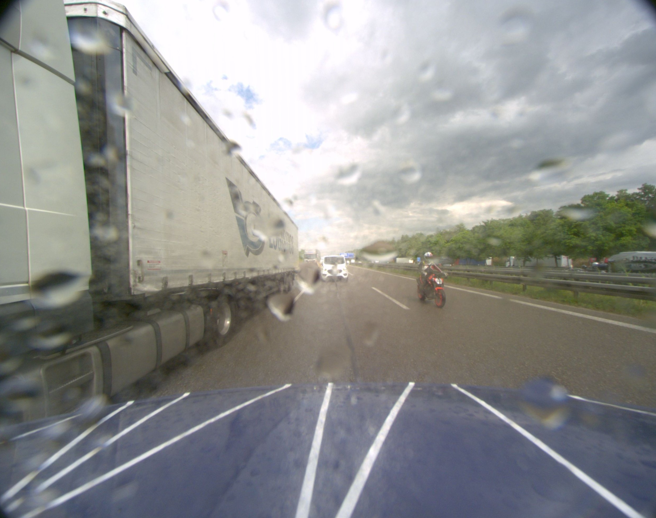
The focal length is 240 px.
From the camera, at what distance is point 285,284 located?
37.5 ft

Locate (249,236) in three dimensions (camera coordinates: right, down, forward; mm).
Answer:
(-1975, -566, 6065)

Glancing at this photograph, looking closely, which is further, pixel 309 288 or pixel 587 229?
pixel 587 229

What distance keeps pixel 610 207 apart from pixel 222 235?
49.7 m

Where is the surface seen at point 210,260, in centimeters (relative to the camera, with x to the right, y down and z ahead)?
(-197, 3, 402)

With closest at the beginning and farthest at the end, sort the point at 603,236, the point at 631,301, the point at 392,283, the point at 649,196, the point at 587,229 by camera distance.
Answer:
1. the point at 631,301
2. the point at 392,283
3. the point at 603,236
4. the point at 587,229
5. the point at 649,196

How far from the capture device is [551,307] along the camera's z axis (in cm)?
736

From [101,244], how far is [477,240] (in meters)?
68.7

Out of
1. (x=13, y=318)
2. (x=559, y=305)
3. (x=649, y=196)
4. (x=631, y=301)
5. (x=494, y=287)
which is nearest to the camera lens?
(x=13, y=318)

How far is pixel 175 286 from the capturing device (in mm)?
3137

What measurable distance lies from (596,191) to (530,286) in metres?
44.5

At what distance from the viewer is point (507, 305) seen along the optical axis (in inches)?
307

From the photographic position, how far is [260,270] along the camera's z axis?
22.6 ft

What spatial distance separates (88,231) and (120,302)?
0.68 meters

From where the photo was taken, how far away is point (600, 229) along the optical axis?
1268 inches

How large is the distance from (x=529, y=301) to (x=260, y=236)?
9380 mm

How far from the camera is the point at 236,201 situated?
522 cm

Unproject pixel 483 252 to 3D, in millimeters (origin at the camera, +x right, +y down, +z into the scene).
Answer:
(37427, -1597, 57504)

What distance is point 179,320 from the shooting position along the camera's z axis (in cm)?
345

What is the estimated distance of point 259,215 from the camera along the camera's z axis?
6898mm

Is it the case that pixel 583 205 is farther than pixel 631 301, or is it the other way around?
pixel 583 205

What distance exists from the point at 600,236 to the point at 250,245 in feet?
151
